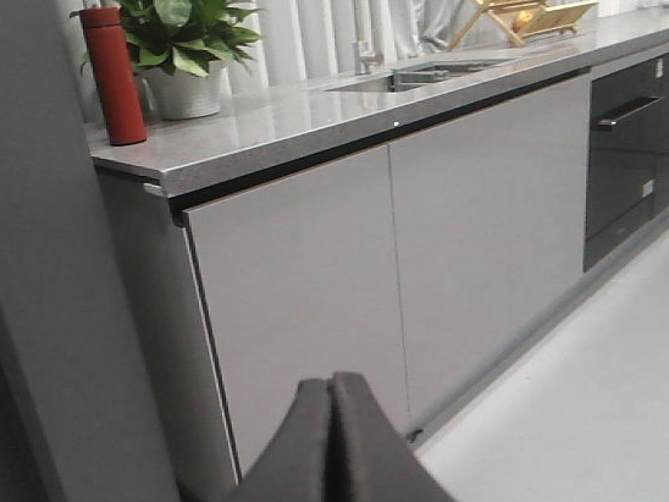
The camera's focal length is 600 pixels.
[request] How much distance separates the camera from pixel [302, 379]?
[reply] Approximately 45.3 inches.
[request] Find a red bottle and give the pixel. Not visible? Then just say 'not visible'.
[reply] [112, 73]
